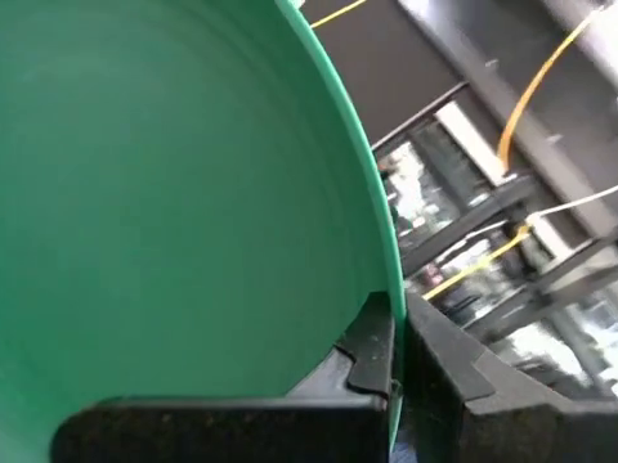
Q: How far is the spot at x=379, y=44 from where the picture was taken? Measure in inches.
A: 125.1
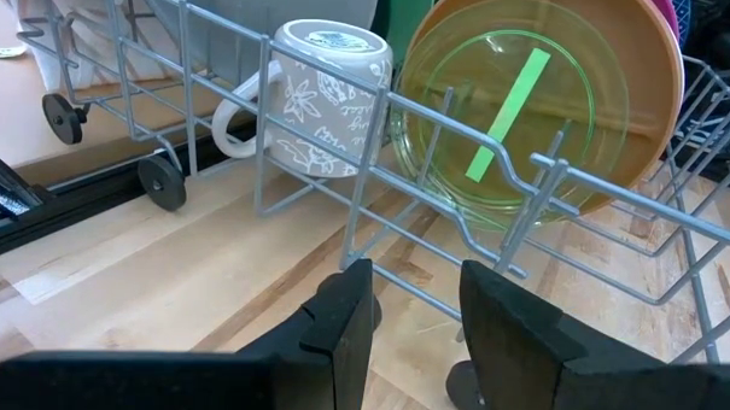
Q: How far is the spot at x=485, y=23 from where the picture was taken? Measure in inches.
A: 10.7
